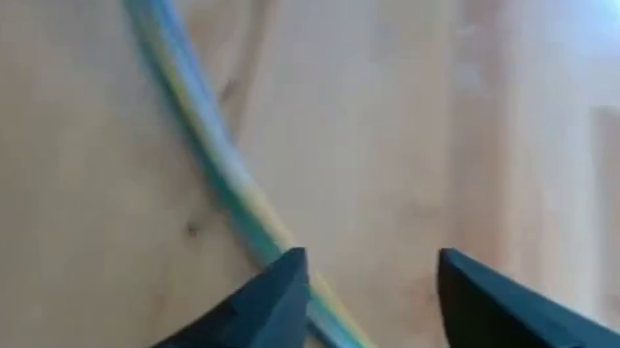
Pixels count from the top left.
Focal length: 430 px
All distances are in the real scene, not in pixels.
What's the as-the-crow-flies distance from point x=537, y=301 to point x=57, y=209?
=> They're about 0.120 m apart.
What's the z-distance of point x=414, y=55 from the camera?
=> 0.174 m.
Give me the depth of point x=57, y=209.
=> It's 0.120 m away.
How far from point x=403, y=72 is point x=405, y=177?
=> 0.043 m or so.
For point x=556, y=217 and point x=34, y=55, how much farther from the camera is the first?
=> That's about 0.052 m.
